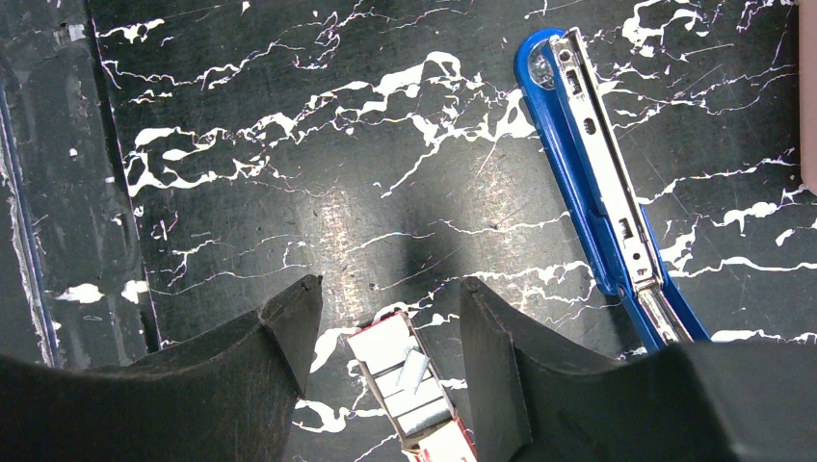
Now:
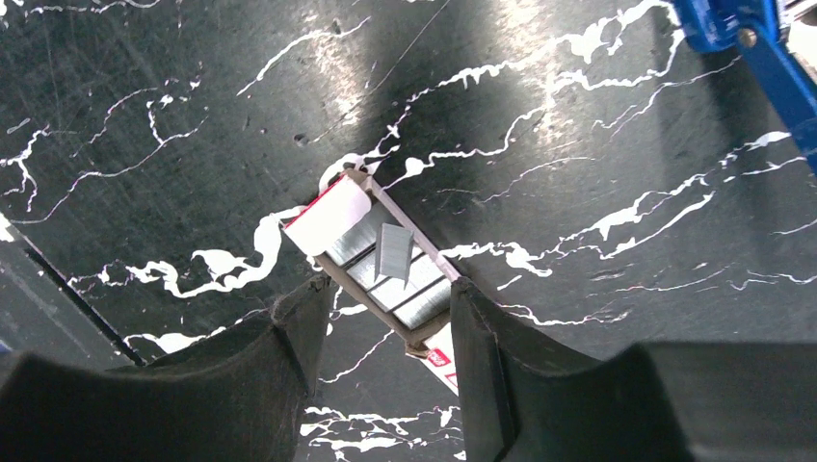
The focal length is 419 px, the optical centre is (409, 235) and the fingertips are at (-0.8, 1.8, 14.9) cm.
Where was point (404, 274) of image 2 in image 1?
[413, 390]
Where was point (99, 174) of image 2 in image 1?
[233, 275]
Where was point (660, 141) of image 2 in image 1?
[583, 337]
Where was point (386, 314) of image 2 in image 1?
[392, 418]
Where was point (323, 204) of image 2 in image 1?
[375, 329]
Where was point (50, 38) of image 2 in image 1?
[252, 196]
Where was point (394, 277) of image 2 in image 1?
[406, 391]
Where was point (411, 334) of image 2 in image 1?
[406, 439]
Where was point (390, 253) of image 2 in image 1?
[410, 372]
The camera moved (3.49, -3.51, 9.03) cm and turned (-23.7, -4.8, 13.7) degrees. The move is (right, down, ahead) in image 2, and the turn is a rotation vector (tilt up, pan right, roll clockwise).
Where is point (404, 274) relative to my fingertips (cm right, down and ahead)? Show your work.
Match in image 1: (413, 390)
Lens distortion: small
Without the rotation = (413, 390) rotated by (23.7, 4.8, -13.7) degrees = (462, 203)
Parallax in y = 203 - 274 = -71 px
Pixels from centre = 203 - 235 = -32 px
Depth = (focal length * move down - pixels from centre * move ahead) / parallax = (419 * (-3.51) - (-32) * 9.03) / (-71) = (-1470.69 - (-288.96)) / (-71) = -1181.73 / (-71) = 16.6 cm
Right of the camera = (x - centre x) * depth / focal length = (404 - 409) * 16.6 / 419 = -0.2 cm
Down from the camera = (y - centre y) * depth / focal length = (274 - 235) * 16.6 / 419 = 1.5 cm
From the fingertips = (right, down, depth) - fingertips = (-0.2, 1.5, 16.6) - (-0.8, 1.8, 14.9) = (0.6, -0.3, 1.7) cm
Between the fingers? maybe
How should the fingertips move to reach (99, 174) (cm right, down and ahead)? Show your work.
Match in image 1: (233, 275)
Lens distortion: small
Without the rotation = (233, 275) rotated by (23.7, 4.8, -13.7) degrees = (262, 138)
Parallax in x = 262 - 99 = 163 px
Pixels from centre = 262 - 409 = -147 px
Depth = (focal length * move right - pixels from centre * move ahead) / parallax = (419 * 3.49 - (-147) * 9.03) / 163 = (1462.31 - (-1327.41)) / 163 = 2789.72 / 163 = 17.1 cm
Right of the camera = (x - centre x) * depth / focal length = (99 - 409) * 17.1 / 419 = -12.7 cm
Down from the camera = (y - centre y) * depth / focal length = (174 - 235) * 17.1 / 419 = -2.5 cm
From the fingertips = (right, down, depth) - fingertips = (-12.7, -2.5, 17.1) - (-0.8, 1.8, 14.9) = (-11.9, -4.3, 2.2) cm
Between the fingers? no
